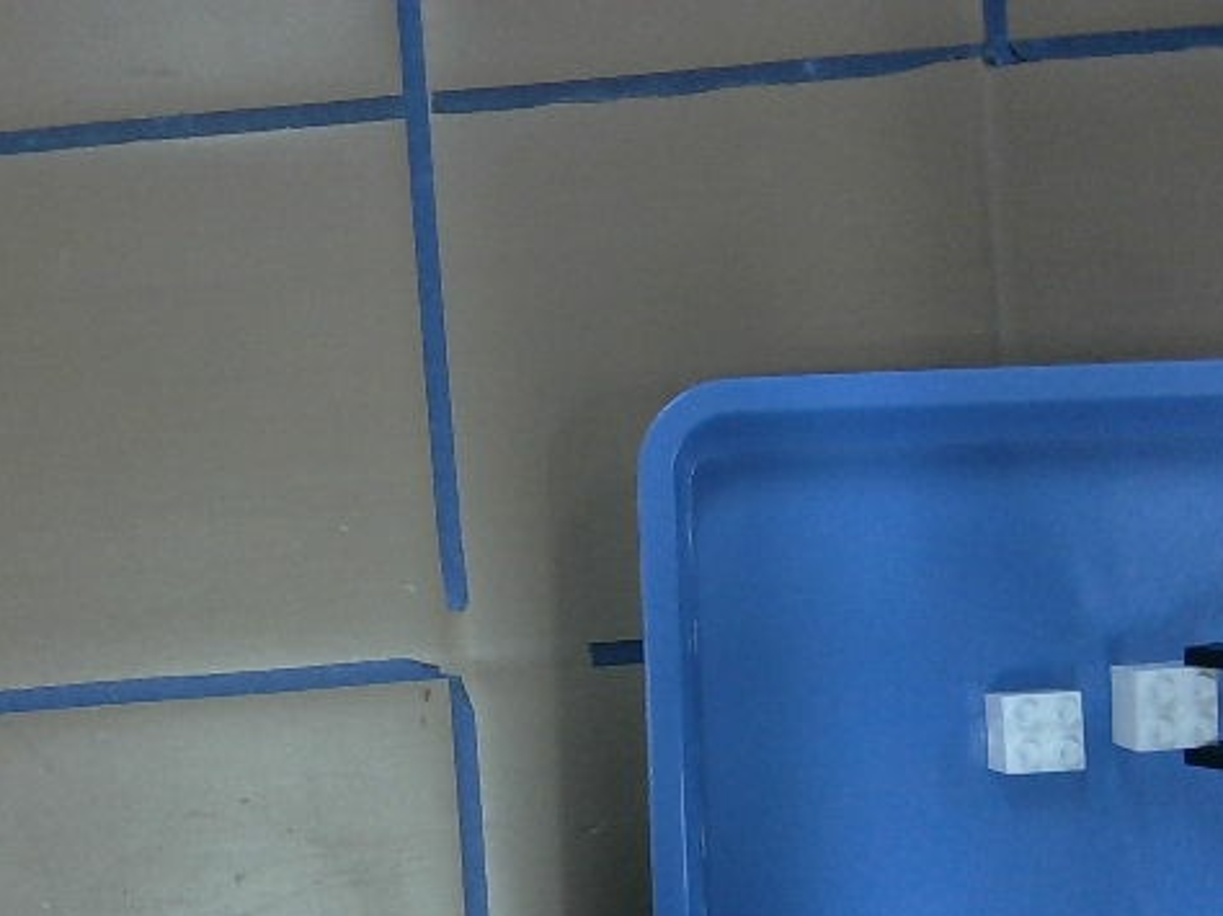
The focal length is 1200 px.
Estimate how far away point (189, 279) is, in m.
0.515
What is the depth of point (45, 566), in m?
0.517
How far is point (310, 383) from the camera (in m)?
0.513
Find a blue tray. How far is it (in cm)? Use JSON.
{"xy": [881, 548], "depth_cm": 50.5}
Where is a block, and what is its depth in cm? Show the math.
Location: (1035, 728)
Edges: (989, 732), (1082, 732)
Apparent size = 1082 - 989 = 93 px
Real size ≈ 3.6 cm
Distance = focal length × real size / apparent size = 1200 × 3.6 / 93 = 46.5 cm
